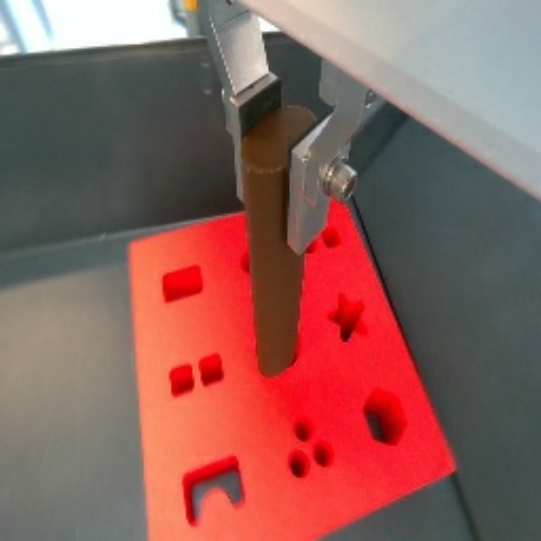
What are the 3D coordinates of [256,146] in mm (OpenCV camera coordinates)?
(-3, -35, 124)

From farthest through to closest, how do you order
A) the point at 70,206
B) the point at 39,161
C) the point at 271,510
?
1. the point at 70,206
2. the point at 39,161
3. the point at 271,510

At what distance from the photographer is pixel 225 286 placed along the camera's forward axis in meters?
0.31

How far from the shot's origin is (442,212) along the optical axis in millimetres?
345

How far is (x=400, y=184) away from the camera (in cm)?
38.6

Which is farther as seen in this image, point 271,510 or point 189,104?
point 189,104

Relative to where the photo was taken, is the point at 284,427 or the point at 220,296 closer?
the point at 284,427

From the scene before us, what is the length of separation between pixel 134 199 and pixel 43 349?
14.8 cm

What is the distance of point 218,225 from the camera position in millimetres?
341

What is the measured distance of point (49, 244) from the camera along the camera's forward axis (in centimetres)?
37.5

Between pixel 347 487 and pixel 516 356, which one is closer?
pixel 347 487

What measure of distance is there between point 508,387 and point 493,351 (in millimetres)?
24

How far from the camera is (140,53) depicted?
307mm

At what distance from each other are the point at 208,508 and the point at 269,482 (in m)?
0.05

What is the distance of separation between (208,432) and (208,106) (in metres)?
0.24

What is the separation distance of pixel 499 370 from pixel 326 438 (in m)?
0.16

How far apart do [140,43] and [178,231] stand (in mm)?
135

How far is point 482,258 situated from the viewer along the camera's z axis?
310 mm

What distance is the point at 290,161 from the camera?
0.12 metres

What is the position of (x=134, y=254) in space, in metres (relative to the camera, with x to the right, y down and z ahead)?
(-0.126, -0.011, 0.319)

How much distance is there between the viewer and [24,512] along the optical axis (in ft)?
0.88

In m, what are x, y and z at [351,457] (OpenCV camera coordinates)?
(0.068, 0.109, 0.254)

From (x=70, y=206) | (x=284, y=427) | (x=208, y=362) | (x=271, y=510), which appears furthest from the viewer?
(x=70, y=206)
